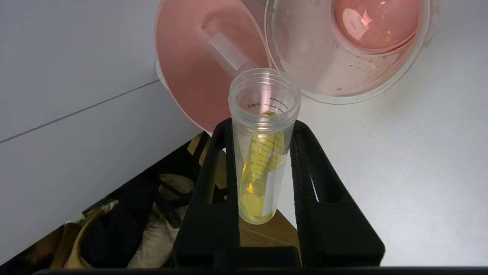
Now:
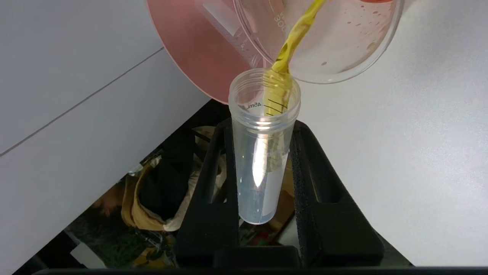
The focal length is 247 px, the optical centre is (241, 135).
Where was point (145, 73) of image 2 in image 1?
[127, 103]
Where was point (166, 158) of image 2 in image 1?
[124, 203]
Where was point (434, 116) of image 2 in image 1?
[413, 162]
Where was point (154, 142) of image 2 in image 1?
[116, 180]
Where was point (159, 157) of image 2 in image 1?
[115, 202]
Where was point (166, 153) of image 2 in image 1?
[125, 197]
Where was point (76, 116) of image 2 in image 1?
[42, 134]
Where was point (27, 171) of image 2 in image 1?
out of view
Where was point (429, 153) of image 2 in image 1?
[408, 199]
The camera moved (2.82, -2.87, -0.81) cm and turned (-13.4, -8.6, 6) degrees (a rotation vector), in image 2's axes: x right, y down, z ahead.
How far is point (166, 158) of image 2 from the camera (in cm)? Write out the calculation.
Same point in image 1: (124, 203)
Lens distortion: small
Without the rotation = (124, 203) rotated by (13.4, 8.6, -6) degrees = (174, 150)
Disparity in x = 174 - 166 = 8 px, too small to triangulate
Depth by eye ≈ 94.3 cm
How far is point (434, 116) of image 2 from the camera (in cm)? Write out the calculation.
Same point in image 1: (413, 162)
Lens distortion: small
Without the rotation = (413, 162) rotated by (13.4, 8.6, -6) degrees = (476, 81)
Disparity in x = 476 - 434 = 42 px
Pixels from centre = 476 - 241 = 235 px
Depth = (focal length × move right - pixels from centre × move ahead) / disparity = (247 × 2.82 - 235 × (-0.81)) / 42 = (696.54 - (-190.35)) / 42 = 886.89 / 42 = 21.1 cm
